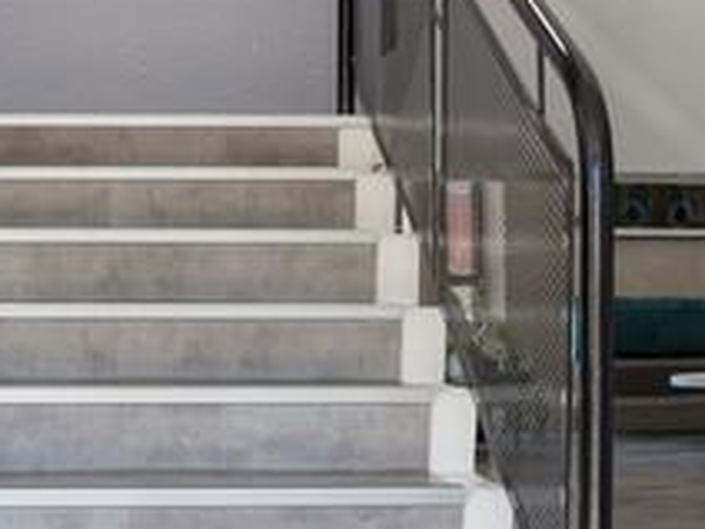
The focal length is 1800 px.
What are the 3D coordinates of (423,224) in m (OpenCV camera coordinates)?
(0.16, -0.09, 4.10)

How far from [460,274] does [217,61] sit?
7.94ft

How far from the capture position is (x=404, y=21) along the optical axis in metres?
4.61

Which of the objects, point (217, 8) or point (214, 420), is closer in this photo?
point (214, 420)

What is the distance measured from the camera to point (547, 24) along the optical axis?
3.12 metres

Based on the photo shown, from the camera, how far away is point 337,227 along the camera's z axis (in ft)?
14.9

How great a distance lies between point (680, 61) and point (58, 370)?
6.64 feet

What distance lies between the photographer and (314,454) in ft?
12.1

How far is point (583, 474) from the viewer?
2.81 metres

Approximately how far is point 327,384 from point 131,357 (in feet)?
1.42

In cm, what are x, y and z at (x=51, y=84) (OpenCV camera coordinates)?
(-100, -60, 591)

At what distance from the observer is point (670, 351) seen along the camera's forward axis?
5982 mm

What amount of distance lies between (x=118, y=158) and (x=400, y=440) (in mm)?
1494

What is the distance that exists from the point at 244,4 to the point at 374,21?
3.07 feet

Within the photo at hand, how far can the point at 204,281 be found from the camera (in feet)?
13.7

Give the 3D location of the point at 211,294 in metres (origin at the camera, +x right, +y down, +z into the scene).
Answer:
(-0.33, 0.07, 4.19)

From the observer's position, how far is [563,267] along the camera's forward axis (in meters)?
3.00

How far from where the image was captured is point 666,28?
484cm

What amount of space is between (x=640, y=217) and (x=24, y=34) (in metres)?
2.09
